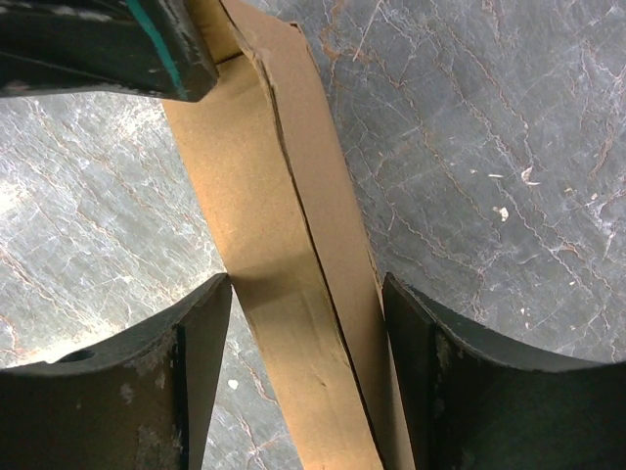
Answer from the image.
Query: Depth reading at the box located at (284, 245)? A rough figure will do.
Result: 128 millimetres
Query: Need depth of pixel (430, 414) from the camera. A rough figure will do.
Result: 94 millimetres
Query: depth from camera for pixel (547, 164)
A rough figure will do.
Result: 214 millimetres
Query: Pixel (62, 160) is how far from the camera? A rough figure will do.
Result: 224 millimetres
Query: Do you think pixel (294, 206) or pixel (448, 213) is closer to the camera?
Result: pixel (294, 206)
Query: Pixel (32, 377) vs pixel (80, 67): is the first one nearer the camera?
Result: yes
Query: What's the 3D distance the box located at (284, 245) to pixel (62, 160)? A rough figure will do.
Result: 175 millimetres
Query: Can you measure pixel (80, 67) to pixel (32, 377)? A rough figure will do.
Result: 70 millimetres
